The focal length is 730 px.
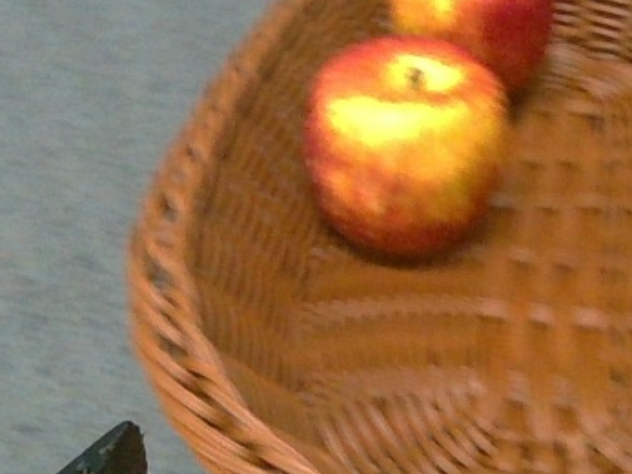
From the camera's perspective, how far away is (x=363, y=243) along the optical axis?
270 mm

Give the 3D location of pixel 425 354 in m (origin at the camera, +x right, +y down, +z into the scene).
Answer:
(0.037, 0.040, 0.244)

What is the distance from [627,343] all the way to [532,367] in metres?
0.036

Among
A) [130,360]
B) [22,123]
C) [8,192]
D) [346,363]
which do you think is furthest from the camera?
[22,123]

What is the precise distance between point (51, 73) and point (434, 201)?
0.917 ft

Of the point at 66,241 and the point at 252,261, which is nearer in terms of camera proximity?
the point at 252,261

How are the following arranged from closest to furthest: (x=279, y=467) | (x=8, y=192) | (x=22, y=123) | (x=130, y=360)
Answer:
(x=279, y=467)
(x=130, y=360)
(x=8, y=192)
(x=22, y=123)

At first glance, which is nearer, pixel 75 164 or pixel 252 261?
pixel 252 261

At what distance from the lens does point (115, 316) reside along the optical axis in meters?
0.284

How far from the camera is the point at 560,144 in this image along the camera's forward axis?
330 millimetres

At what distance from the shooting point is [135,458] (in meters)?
0.095

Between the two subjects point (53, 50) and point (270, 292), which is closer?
point (270, 292)

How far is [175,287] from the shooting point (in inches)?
7.87

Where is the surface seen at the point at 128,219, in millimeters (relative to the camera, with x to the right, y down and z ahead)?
(-83, -7, 330)

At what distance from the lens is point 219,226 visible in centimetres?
23.4

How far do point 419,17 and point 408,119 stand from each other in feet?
0.284

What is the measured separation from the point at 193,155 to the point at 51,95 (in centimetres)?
21.2

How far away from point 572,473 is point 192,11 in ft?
1.274

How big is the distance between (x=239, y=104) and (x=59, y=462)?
132 millimetres

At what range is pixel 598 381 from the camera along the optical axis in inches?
9.10

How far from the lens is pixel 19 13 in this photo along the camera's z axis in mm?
496

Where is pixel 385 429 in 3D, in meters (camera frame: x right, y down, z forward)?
(0.022, 0.060, 0.222)

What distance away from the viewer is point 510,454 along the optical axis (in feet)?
0.701
